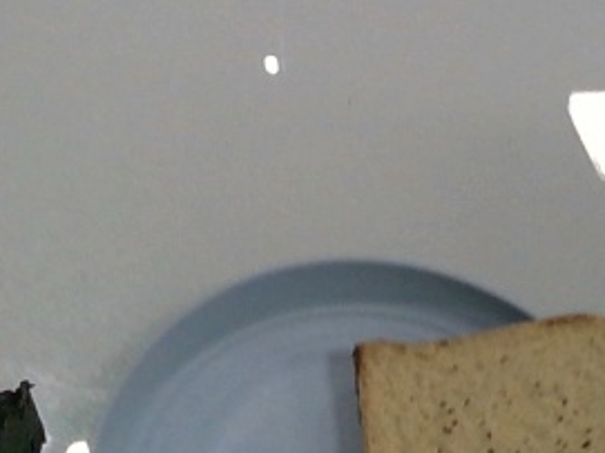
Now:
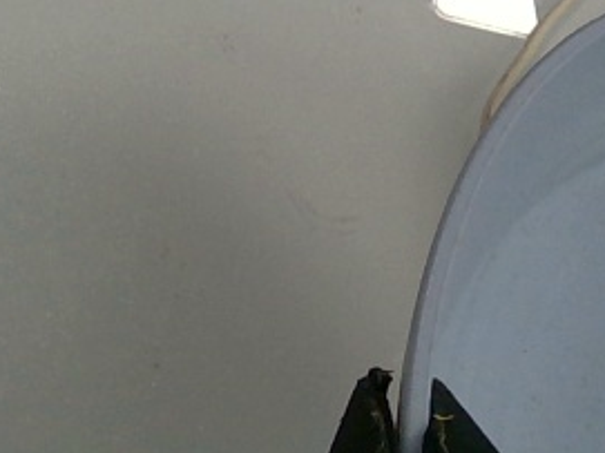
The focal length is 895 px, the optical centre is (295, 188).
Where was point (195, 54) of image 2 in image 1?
[486, 157]
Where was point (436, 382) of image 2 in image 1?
on the gripper
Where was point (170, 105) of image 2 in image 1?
[481, 204]
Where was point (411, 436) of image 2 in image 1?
on the gripper
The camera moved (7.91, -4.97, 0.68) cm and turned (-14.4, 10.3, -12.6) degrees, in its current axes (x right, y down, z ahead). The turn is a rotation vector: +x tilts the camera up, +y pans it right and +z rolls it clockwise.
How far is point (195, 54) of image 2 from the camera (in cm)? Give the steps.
In image 1: (486, 157)
Lens distortion: small
Without the rotation = (486, 157) rotated by (14.4, -10.3, 12.6) degrees = (354, -44)
Disparity in x = 354 - 195 = 159 px
Pixels from centre = 354 - 295 = 59 px
Depth = (focal length × move right - pixels from centre × move ahead) / disparity = (895 × 7.91 - 59 × 0.68) / 159 = (7079.45 - 40.12) / 159 = 7039.33 / 159 = 44.3 cm
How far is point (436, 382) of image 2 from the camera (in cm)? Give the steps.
In image 1: it moves with the camera, so can't triangulate
Depth ≈ 9.4 cm
